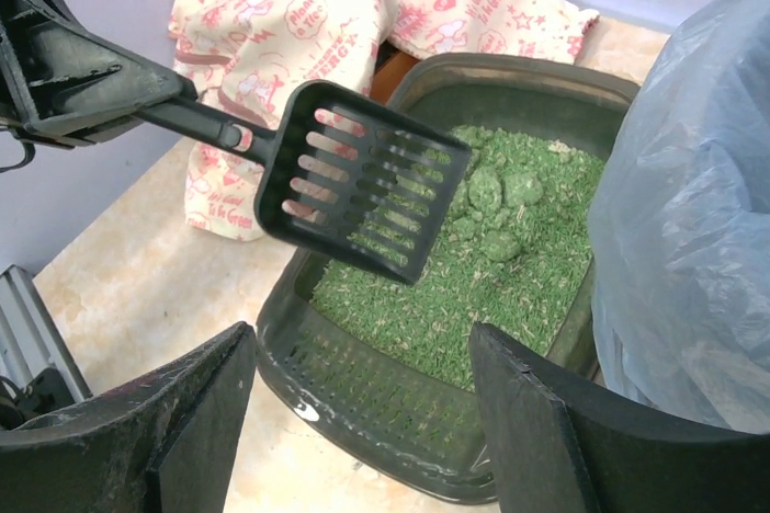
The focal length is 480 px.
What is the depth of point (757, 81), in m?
0.117
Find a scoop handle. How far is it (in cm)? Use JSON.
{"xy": [181, 115], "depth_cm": 28.1}
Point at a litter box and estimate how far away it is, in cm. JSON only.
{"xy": [402, 419], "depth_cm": 33.2}
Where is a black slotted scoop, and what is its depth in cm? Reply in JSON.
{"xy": [362, 178], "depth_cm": 28.7}
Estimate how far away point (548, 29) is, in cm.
53.9
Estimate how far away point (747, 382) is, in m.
0.098
